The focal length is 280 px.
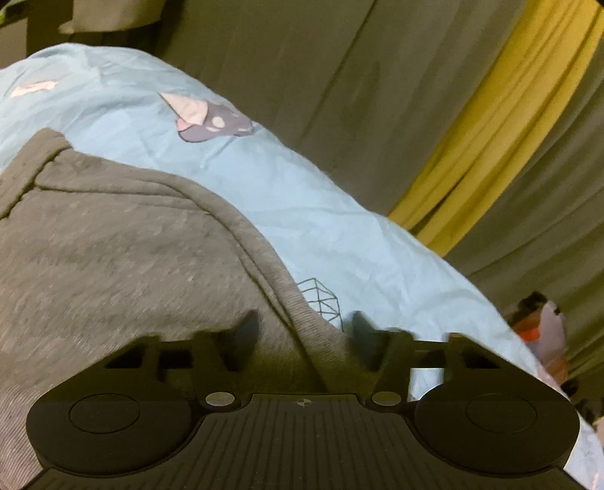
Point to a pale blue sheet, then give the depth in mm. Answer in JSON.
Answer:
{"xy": [302, 211], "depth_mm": 219}

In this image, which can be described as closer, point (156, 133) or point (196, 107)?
point (156, 133)

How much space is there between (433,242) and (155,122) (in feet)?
2.837

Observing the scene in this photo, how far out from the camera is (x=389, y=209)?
0.946 m

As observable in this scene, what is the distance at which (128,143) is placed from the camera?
186 millimetres

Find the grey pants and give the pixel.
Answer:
[125,241]

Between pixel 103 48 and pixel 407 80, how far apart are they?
75.5cm

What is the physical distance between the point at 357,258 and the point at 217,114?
197 millimetres

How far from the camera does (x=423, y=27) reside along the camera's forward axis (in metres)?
0.553

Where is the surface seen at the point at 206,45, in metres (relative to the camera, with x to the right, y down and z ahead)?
(-0.423, -0.893, 0.944)

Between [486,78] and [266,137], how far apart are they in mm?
704

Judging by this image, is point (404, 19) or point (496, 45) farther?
point (404, 19)

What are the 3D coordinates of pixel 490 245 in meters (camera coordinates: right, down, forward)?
(0.636, -0.013, 0.804)

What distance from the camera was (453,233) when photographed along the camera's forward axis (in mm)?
791

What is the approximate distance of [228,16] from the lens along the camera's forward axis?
31.94 inches

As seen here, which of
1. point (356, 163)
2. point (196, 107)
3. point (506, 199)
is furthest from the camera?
point (356, 163)

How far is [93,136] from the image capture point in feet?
0.571

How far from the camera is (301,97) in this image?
89.3 centimetres

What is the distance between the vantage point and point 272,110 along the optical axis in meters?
0.981
